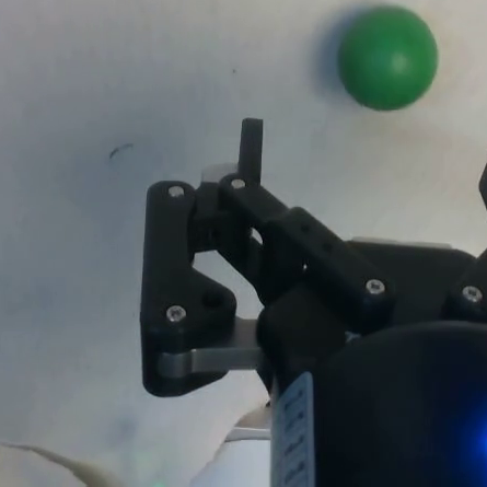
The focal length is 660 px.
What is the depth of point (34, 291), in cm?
41.1
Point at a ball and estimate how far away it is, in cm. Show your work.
Pixel: (387, 51)
Opposite edges: (351, 95), (424, 22)
Apparent size = √((424 − 351)² + (95 − 22)²) = 103 px
Actual size ≈ 4.2 cm
Depth = focal length × actual size / apparent size = 660 × 4.2 / 103 = 26.9 cm
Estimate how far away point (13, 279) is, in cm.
40.4
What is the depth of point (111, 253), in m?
0.392
